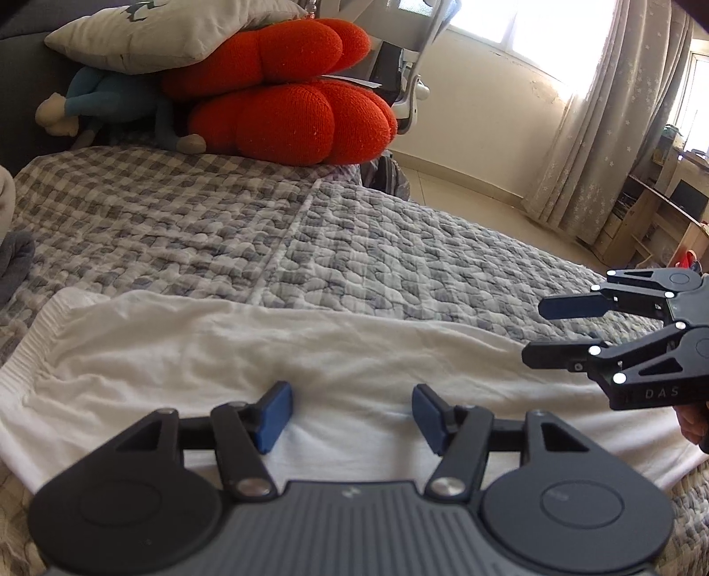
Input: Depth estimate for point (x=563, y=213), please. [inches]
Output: 75.1 in from the camera.
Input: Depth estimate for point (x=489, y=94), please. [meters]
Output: I'd estimate 1.702 m.
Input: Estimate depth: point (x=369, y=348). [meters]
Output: It's about 0.175 m away.
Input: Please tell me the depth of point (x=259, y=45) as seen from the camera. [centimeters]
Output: Its depth is about 34.7 cm.
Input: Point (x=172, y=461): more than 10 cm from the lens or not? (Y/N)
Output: N.
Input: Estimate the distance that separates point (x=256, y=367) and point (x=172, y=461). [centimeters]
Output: About 9.5 cm, straight-line.
